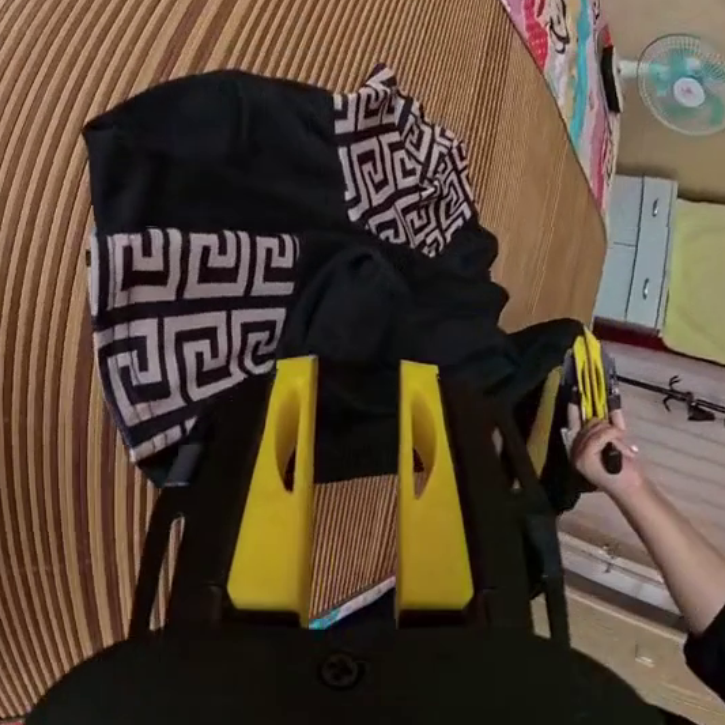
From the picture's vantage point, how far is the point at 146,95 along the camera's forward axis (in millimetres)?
128

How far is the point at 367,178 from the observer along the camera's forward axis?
0.789ft

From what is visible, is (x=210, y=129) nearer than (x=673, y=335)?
Yes

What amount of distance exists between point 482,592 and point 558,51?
89.6 cm

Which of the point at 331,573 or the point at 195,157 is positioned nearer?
the point at 195,157

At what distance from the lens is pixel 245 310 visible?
190 mm

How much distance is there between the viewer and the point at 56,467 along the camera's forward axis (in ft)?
0.494

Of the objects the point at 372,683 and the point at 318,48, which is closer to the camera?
the point at 372,683

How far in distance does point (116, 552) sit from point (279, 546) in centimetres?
18.4

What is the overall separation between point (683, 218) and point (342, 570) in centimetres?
224.0

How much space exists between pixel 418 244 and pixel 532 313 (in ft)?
1.301

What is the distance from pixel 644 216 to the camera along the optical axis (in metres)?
1.576

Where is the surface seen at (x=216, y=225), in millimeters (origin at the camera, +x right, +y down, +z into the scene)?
(-69, -65, 168)

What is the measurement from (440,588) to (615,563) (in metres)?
2.361

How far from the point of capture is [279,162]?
0.184 meters

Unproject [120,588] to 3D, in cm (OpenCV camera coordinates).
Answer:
(-14.8, 13.7, 18.1)

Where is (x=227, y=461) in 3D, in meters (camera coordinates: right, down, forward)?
(-0.032, 0.023, 0.085)

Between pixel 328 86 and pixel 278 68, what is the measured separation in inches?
1.60

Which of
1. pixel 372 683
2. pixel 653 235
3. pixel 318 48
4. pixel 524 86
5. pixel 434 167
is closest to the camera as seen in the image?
pixel 372 683

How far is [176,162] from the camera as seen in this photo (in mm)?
145

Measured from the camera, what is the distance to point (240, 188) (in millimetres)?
173

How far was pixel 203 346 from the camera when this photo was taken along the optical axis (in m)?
0.176

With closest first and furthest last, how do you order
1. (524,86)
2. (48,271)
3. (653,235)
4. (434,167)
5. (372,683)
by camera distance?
(372,683) < (48,271) < (434,167) < (524,86) < (653,235)
